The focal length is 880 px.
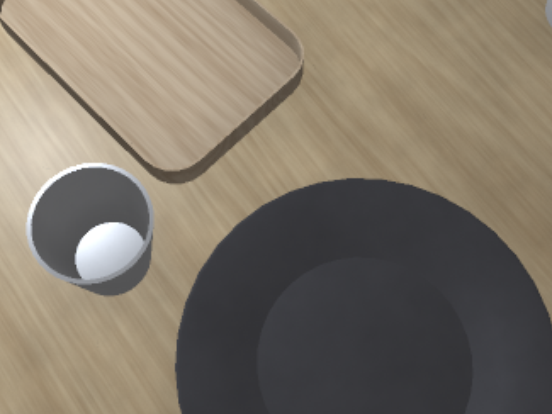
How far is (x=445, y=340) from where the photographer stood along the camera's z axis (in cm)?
63.5

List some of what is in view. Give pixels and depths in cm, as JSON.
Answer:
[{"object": "tray", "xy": [148, 36], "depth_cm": 71.6}]

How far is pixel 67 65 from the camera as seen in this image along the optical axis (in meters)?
0.706

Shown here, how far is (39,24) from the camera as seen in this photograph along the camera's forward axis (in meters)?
0.719

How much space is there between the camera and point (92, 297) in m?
0.647

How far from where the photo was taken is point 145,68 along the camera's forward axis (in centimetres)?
70.6

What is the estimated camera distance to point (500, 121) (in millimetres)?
696

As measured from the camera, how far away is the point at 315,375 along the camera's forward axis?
62.6cm
